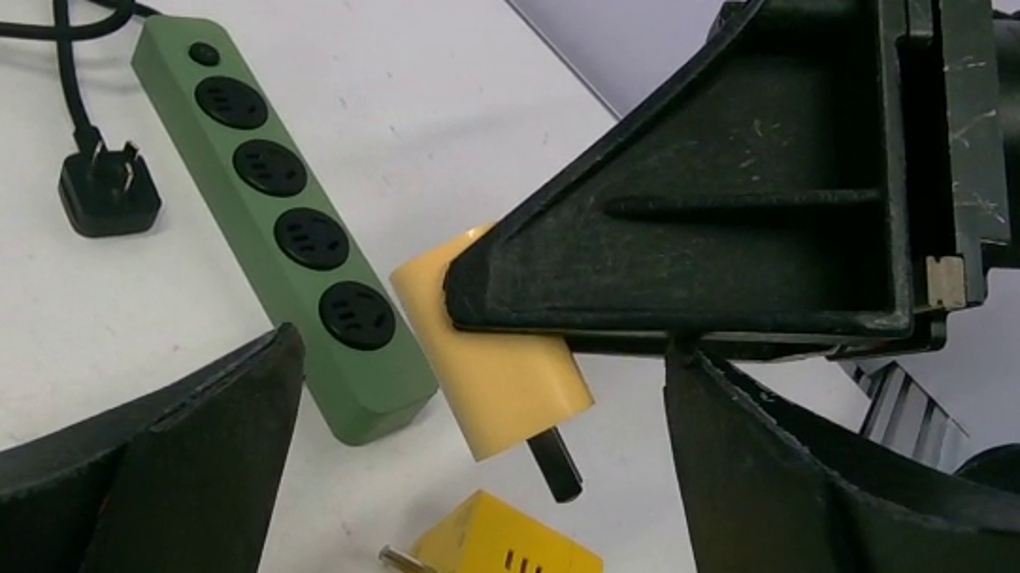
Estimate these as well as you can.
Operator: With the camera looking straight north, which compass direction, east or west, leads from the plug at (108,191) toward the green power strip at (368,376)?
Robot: east
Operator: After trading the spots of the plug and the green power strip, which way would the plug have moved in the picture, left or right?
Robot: right
